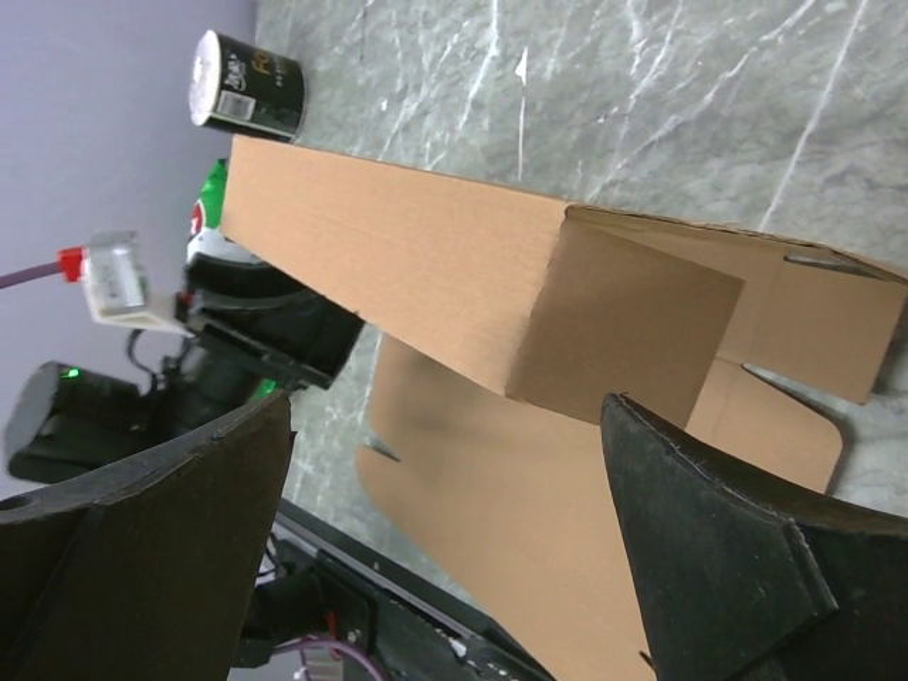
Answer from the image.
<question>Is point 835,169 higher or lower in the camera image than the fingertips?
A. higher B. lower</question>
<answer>A</answer>
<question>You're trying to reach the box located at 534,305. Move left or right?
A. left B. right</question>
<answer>B</answer>
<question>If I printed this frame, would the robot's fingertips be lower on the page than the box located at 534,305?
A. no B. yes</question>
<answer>B</answer>
